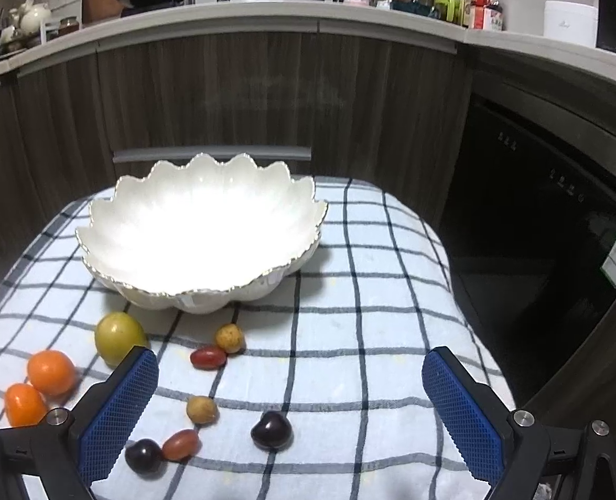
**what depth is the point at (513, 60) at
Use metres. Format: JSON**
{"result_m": 0.481}

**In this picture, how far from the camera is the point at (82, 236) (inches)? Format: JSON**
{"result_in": 11.3}

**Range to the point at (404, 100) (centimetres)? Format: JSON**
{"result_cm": 74.2}

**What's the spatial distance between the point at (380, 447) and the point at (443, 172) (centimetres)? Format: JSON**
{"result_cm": 82.6}

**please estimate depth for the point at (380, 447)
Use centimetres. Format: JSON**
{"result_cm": 20.0}

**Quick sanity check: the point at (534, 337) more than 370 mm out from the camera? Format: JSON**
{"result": true}

